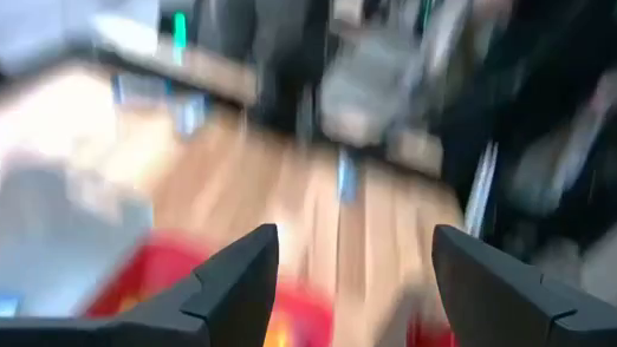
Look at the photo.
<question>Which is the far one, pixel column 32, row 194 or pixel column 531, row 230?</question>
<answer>Pixel column 531, row 230.</answer>
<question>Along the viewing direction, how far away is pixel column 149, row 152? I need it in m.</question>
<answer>0.541 metres.</answer>
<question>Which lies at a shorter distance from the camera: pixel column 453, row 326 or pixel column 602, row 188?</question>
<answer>Pixel column 453, row 326.</answer>
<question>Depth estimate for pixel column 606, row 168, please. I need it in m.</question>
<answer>0.663 metres.</answer>
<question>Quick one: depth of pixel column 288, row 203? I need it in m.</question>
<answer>0.553 metres.</answer>
